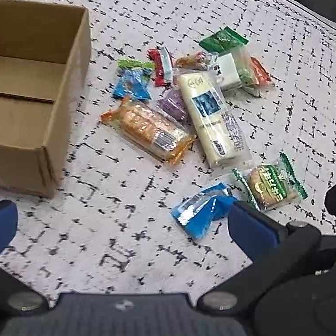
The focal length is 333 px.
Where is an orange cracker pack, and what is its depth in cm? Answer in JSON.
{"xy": [149, 130], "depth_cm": 36.1}
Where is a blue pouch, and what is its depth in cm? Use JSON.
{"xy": [200, 215], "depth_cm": 30.8}
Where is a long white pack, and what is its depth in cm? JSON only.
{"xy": [212, 117], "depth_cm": 36.6}
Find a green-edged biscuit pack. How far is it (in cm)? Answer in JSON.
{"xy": [270, 186], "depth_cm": 33.5}
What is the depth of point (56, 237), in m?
0.303
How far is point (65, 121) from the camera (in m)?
0.313
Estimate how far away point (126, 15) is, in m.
0.519
